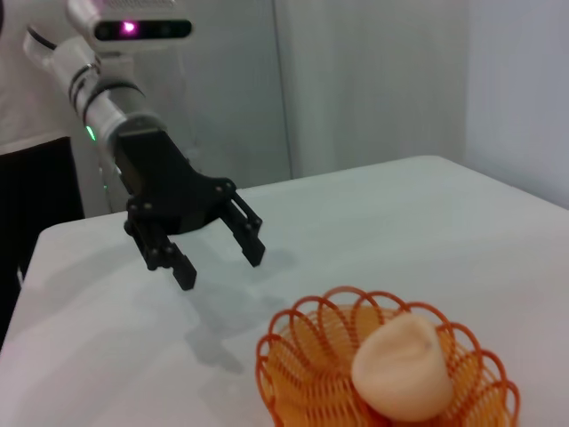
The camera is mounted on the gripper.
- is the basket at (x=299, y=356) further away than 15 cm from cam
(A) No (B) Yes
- (B)
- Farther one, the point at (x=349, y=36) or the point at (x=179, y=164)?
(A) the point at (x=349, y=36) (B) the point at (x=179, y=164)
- (A)
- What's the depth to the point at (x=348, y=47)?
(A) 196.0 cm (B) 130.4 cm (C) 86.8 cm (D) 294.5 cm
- (B)
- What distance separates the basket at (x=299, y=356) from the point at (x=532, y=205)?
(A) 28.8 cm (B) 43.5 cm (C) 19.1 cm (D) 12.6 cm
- (B)
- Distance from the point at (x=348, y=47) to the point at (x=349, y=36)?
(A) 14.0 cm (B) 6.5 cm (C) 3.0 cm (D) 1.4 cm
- (C)
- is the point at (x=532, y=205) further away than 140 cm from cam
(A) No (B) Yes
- (A)
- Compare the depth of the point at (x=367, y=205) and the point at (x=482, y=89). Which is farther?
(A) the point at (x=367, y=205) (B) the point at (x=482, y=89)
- (B)
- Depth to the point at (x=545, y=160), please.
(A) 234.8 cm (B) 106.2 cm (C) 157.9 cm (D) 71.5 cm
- (D)
